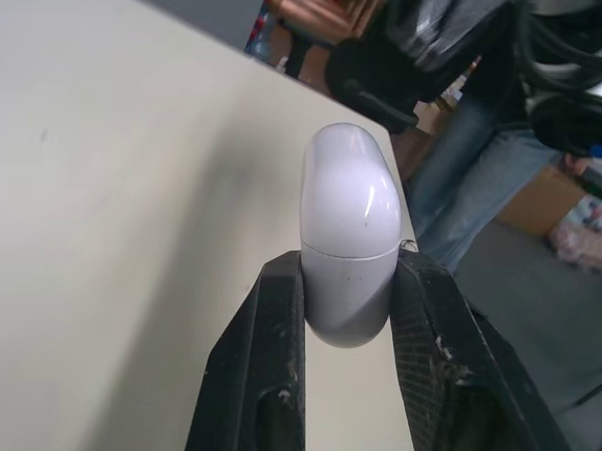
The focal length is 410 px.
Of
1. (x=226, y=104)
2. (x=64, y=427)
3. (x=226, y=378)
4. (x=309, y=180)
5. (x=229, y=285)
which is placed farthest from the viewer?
(x=226, y=104)

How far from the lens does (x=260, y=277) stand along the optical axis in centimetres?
8.0

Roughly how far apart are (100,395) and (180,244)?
8.7 cm

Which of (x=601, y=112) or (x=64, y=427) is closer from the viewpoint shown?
(x=64, y=427)

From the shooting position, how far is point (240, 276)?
21.6 cm

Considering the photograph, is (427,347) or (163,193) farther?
(163,193)

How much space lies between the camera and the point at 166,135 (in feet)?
0.925

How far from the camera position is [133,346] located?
0.527 ft

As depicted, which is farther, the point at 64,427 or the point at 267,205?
the point at 267,205

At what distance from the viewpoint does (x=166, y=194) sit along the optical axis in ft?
0.778

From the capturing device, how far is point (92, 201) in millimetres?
207

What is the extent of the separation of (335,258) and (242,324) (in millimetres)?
21

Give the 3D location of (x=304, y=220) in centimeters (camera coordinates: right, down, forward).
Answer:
(0.1, -0.1, 8.1)

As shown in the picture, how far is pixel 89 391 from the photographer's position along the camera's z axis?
14.1cm

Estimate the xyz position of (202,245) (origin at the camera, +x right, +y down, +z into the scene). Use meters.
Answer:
(-0.052, 0.011, 0.220)

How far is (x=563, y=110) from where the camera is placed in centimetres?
26.0

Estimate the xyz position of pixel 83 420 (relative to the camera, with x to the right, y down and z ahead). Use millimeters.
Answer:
(-71, 63, 134)

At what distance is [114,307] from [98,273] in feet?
0.063

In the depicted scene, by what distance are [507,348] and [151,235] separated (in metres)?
0.182

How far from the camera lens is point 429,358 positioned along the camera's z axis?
2.51 inches

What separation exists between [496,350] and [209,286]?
159mm

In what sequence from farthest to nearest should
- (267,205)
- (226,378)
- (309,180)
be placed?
(267,205) → (309,180) → (226,378)
